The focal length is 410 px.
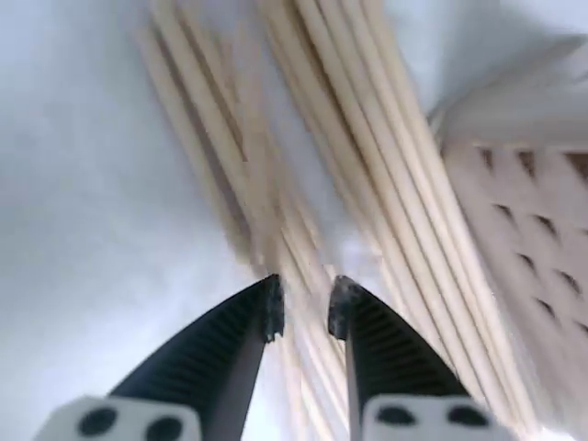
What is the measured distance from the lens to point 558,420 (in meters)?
0.16

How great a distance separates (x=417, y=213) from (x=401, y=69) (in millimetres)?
46

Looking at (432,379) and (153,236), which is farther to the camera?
(153,236)

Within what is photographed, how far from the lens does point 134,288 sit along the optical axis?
13.7 cm

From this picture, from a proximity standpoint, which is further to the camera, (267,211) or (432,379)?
(267,211)

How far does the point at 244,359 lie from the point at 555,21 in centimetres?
14.3

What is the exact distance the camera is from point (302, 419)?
14.5cm

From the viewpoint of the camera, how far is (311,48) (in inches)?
4.89

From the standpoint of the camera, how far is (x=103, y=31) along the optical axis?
120 mm

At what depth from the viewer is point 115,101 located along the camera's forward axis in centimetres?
12.4

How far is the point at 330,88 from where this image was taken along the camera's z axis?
12.7 cm

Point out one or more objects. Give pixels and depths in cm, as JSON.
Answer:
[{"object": "basket wall", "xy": [524, 203], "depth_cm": 10.3}]

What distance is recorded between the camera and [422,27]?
0.13 metres

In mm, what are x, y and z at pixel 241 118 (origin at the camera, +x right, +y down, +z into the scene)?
(-19, -32, 127)

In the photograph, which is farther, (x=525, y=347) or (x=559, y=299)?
(x=525, y=347)

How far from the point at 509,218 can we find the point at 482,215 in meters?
0.01

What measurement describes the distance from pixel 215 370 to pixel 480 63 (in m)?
0.12

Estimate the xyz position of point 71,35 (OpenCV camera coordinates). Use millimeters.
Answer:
(-66, -53, 119)
